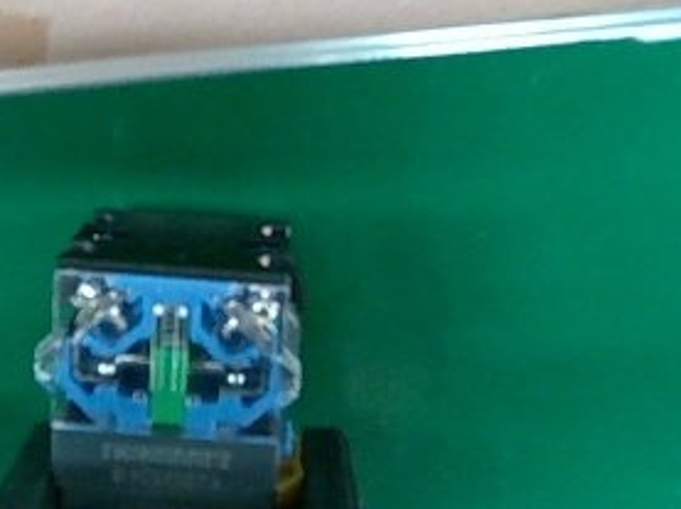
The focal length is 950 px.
Range to point 18,269?
=> 15.8 cm
dist the green button at 170,394 to point 669,50?
=> 9.6 cm
Could you tell me how far apart point 18,269 and point 306,38 really are?
=> 9.3 cm
Please tell me the depth of the green button at 170,394 as seen from the camera.
=> 13.6 cm
